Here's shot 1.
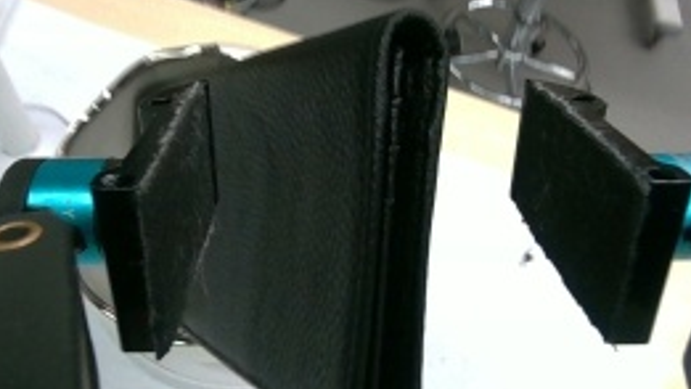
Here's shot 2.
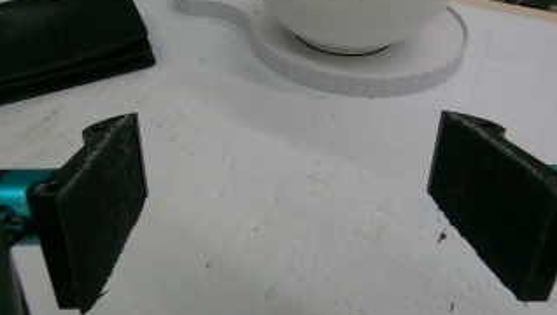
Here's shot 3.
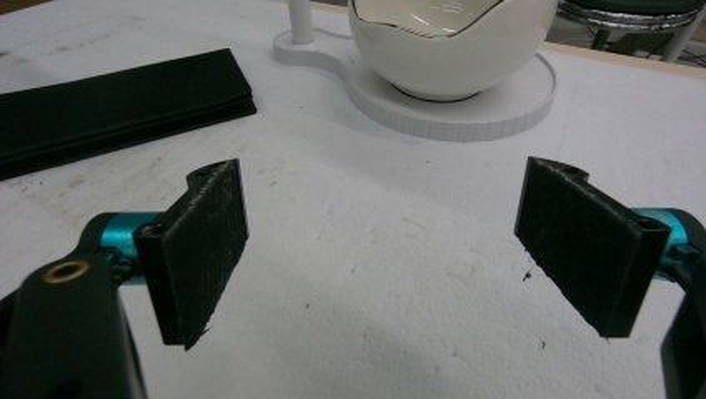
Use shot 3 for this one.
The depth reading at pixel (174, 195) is 22 cm.
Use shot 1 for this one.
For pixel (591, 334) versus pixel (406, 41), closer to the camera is pixel (406, 41).
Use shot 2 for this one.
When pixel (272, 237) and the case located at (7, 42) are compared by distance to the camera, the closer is pixel (272, 237).
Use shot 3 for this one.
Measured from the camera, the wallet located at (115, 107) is 26 cm away.
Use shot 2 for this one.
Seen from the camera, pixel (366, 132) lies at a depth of 23 cm.
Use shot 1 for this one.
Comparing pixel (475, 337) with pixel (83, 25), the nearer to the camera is pixel (475, 337).
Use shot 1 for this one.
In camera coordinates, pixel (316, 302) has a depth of 13 cm.
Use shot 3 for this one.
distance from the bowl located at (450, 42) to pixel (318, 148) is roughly 10 cm
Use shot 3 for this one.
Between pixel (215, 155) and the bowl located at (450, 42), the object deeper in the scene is pixel (215, 155).
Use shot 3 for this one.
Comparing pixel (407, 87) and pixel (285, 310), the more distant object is pixel (407, 87).
